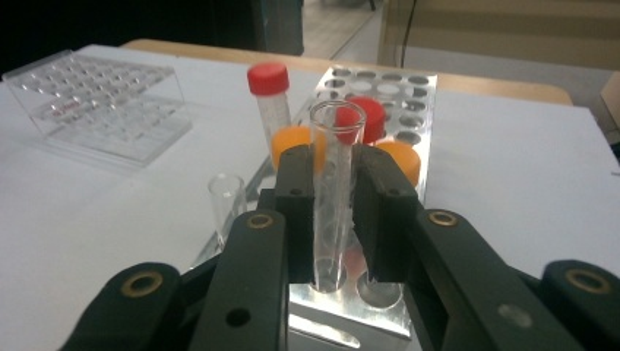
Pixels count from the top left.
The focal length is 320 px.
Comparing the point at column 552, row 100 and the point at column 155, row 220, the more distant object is the point at column 552, row 100.
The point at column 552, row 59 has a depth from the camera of 130.0 cm.
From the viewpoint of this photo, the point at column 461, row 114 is 37.7 cm away.
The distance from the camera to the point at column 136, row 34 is 109.5 cm.
